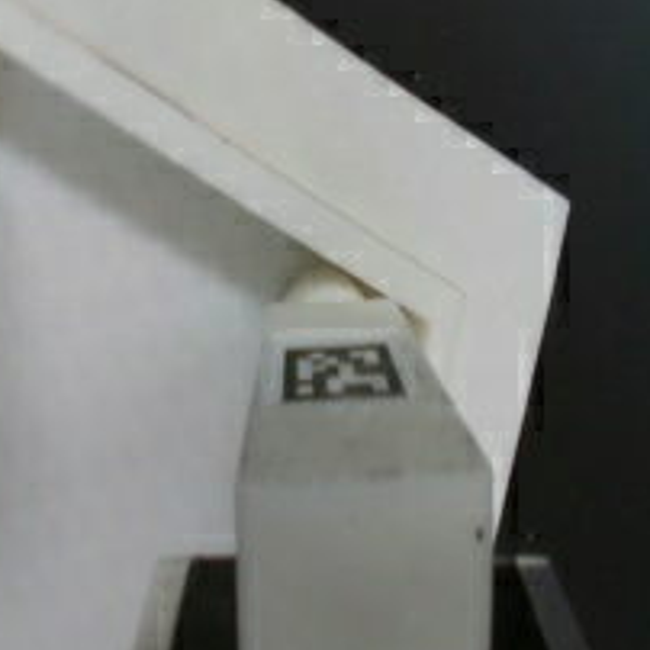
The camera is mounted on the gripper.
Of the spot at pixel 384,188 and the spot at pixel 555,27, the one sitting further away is the spot at pixel 555,27.
